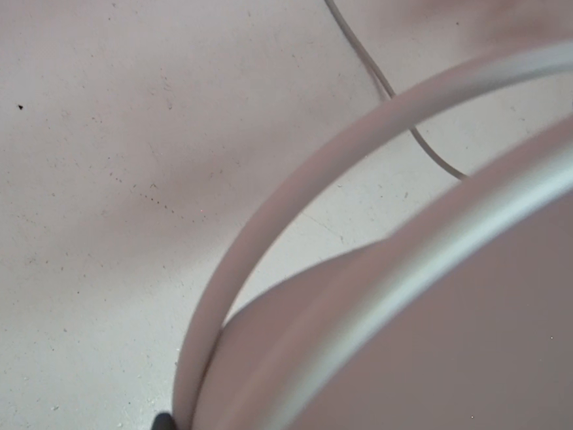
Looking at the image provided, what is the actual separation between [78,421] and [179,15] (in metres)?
0.230

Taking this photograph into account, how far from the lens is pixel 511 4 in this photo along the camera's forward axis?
367 millimetres

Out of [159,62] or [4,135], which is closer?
[4,135]

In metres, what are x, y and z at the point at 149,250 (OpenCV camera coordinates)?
(-0.082, 0.020, 0.249)

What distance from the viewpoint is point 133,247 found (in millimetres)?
245

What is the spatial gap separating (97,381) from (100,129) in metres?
0.135

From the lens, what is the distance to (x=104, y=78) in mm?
234

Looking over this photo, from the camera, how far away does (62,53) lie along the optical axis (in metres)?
0.223

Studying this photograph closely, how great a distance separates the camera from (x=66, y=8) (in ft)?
0.730

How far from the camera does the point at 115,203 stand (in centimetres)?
23.9

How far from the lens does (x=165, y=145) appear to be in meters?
0.252

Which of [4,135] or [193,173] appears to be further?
[193,173]

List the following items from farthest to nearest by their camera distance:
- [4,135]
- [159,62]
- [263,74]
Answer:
1. [263,74]
2. [159,62]
3. [4,135]

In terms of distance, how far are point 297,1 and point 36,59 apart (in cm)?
16.7

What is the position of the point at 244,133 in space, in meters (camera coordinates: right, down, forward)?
(-0.028, -0.048, 0.274)

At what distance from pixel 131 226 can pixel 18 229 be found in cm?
6.2

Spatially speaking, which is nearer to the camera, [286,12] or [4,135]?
[4,135]

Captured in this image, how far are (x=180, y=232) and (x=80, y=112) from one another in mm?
88

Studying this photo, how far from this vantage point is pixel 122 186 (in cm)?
24.1

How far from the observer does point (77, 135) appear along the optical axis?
228mm

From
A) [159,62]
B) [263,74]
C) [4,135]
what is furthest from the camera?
[263,74]

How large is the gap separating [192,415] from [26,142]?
0.194 metres

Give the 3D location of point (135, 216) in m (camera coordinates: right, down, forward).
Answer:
(-0.090, 0.001, 0.245)
